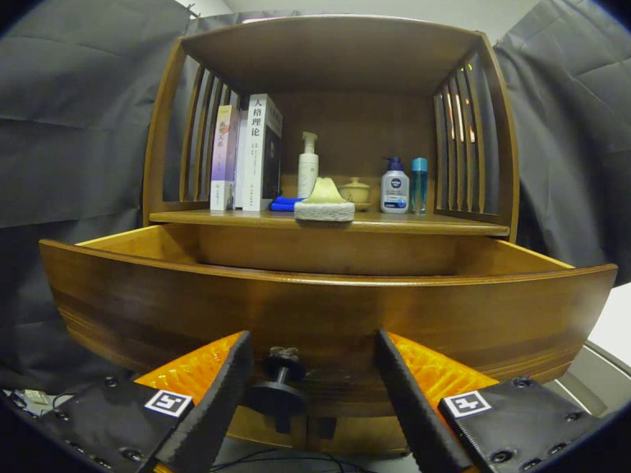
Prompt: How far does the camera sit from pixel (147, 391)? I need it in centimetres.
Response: About 6.7 cm

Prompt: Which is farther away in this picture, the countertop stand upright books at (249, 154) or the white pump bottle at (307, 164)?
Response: The white pump bottle

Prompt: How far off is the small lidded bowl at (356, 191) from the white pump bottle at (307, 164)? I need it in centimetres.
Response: About 12.5 cm

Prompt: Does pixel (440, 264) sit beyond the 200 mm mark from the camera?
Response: Yes

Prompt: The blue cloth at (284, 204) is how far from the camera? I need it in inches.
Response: About 20.6 in

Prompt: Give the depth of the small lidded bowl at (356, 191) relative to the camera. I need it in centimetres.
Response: About 56.9 cm

